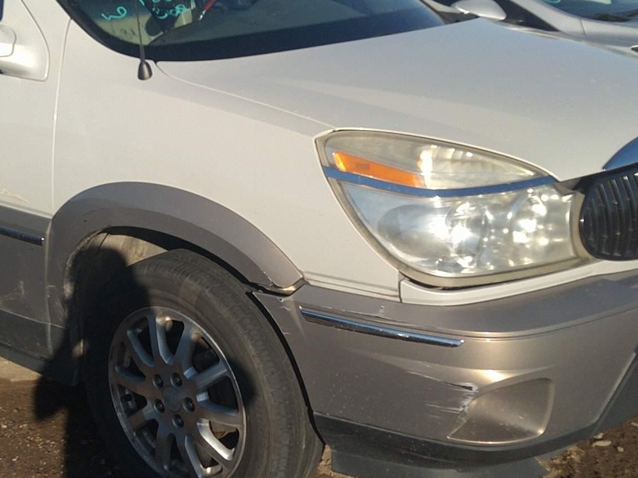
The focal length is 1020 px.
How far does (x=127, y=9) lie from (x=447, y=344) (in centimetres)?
146

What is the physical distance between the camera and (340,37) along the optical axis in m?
3.22

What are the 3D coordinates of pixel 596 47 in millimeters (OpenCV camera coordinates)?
(899, -629, 3501)

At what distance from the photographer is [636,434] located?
377 centimetres

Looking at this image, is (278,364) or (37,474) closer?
(278,364)

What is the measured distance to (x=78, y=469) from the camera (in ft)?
11.2

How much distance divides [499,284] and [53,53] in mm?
1457

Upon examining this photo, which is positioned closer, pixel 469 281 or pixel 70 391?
pixel 469 281

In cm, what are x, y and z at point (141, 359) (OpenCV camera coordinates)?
(-53, 36, 300)

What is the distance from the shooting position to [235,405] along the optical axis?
2854mm

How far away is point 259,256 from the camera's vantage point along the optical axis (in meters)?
2.63

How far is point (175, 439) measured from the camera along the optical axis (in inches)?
119

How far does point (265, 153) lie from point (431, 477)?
3.04ft

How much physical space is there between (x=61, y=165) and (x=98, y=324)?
0.50 meters

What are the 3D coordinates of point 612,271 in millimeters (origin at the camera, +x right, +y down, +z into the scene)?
(742, 84, 2737)

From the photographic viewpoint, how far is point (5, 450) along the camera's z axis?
3.53m

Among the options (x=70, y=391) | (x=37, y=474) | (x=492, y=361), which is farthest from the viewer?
(x=70, y=391)

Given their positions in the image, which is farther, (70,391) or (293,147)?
(70,391)

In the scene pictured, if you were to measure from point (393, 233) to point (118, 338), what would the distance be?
0.99m

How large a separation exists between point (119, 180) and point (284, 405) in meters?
0.79

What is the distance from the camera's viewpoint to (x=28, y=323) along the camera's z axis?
10.6 feet

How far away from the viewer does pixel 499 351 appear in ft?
8.07

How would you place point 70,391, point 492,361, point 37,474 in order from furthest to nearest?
1. point 70,391
2. point 37,474
3. point 492,361
